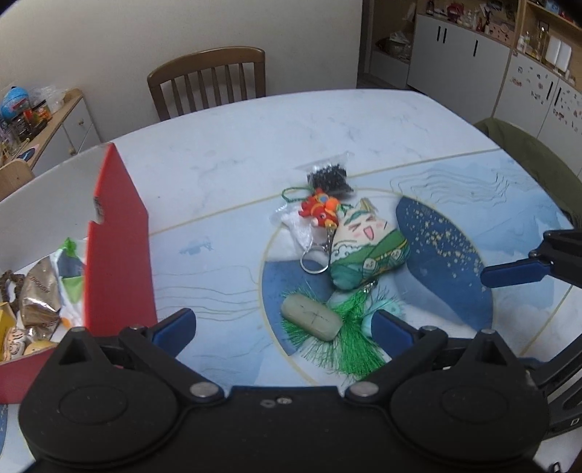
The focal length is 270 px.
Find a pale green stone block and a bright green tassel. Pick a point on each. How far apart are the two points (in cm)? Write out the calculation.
Pale green stone block: at (312, 320), depth ≈ 20.5 cm
Bright green tassel: at (346, 346), depth ≈ 20.5 cm
Difference in the image plane ≈ 3.6 cm
Depth difference = 20.5 - 20.5 = 0.0 cm
Straight-line distance = √(difference in the image plane² + depth difference²) = √(3.6² + 0.0²) = 3.6 cm
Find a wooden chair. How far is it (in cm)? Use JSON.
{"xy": [209, 63], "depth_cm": 80.7}
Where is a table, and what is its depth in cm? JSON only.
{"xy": [236, 153], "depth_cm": 37.0}
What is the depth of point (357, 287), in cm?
23.1
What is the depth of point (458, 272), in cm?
24.3
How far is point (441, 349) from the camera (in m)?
0.08
